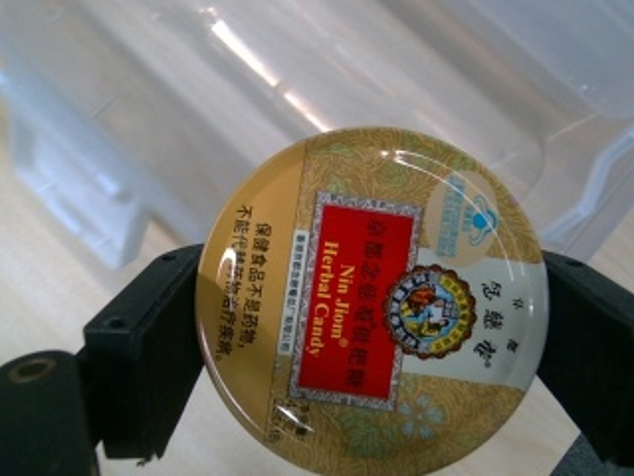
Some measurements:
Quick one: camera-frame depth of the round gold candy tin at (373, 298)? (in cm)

7.2 cm

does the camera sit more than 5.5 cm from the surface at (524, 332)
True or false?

true

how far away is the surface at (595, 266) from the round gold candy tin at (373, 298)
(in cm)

23.4 cm

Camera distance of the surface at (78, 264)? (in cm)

23.5 cm

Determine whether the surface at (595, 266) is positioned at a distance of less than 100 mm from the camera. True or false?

false

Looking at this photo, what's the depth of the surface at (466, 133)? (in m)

0.257 m

